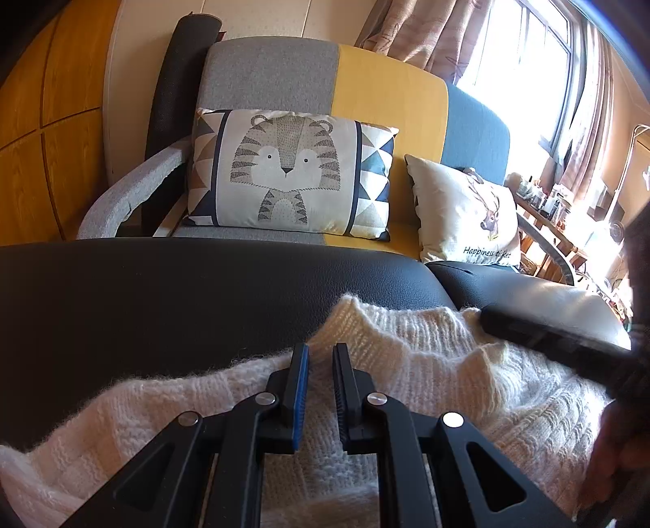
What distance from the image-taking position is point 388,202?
2.078 ft

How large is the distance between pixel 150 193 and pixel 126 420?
432mm

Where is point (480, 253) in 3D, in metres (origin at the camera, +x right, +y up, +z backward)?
(0.489, 0.088, -0.648)

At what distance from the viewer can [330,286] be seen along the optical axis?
0.19 metres

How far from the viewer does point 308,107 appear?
0.55 meters

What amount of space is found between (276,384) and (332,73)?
75.6 cm

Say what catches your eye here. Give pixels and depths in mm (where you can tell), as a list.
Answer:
- fluffy cream-white knitted sweater (427,365): 120 mm
- dark bar (560,341)
- black leather cushion (183,293): 159 mm

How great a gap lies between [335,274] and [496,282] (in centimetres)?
19.6

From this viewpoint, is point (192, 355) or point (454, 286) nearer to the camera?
point (192, 355)

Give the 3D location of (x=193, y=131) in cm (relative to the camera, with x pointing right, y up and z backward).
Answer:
(-35.0, 41.5, -52.9)

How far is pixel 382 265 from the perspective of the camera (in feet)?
0.72

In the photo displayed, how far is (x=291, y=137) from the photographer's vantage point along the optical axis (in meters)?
0.50

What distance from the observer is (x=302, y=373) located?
93 millimetres

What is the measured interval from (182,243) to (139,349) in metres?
0.11

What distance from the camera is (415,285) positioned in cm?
21.1

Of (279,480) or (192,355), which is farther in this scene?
(192,355)

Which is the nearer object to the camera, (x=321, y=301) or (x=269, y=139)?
(x=321, y=301)

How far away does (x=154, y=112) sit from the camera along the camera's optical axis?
51.9 cm
